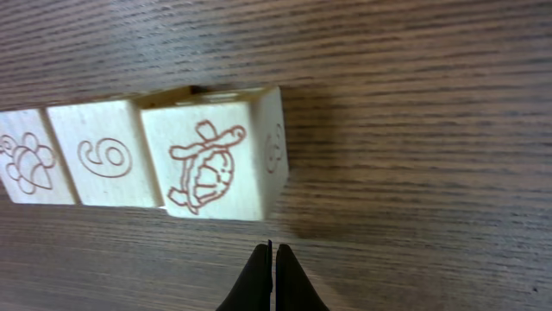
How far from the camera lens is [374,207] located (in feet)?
0.310

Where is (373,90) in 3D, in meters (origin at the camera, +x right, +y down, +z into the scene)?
(0.029, -0.019, 0.082)

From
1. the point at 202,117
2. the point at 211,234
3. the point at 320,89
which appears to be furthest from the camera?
the point at 211,234

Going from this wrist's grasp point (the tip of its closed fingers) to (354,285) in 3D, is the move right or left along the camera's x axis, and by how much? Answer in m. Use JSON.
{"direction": "right", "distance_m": 0.032}

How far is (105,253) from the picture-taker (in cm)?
13.8

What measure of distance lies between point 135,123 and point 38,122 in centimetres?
3.2

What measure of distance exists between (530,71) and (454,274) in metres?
0.067

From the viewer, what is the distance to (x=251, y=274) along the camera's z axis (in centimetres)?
7.0

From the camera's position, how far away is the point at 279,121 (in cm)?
8.4

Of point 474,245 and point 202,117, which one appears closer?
point 202,117

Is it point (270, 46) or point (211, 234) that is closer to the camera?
point (270, 46)

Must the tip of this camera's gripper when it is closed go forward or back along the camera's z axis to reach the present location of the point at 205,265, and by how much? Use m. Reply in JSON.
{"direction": "forward", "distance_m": 0.029}

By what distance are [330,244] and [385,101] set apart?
0.055m

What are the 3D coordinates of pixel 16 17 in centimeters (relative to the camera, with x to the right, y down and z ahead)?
(-9.5, -5.1, 10.3)

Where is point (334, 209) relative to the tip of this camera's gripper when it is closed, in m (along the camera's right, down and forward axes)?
(0.022, -0.016, 0.004)

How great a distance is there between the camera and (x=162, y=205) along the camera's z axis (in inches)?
3.11

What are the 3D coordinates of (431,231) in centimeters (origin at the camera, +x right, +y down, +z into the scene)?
(5.3, 2.5, 9.2)

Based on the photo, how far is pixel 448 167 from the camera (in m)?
0.084

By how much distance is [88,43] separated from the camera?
0.326 feet

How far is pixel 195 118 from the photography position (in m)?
0.066

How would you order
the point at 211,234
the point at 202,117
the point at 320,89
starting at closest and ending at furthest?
the point at 202,117, the point at 320,89, the point at 211,234

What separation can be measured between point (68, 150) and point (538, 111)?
0.129 m

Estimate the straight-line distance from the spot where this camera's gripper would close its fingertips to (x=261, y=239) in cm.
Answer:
1.7

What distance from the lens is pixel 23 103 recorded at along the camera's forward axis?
0.384 ft

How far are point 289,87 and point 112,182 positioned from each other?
2.32 inches

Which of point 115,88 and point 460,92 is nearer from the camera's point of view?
point 460,92

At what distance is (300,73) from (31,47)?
0.104 m
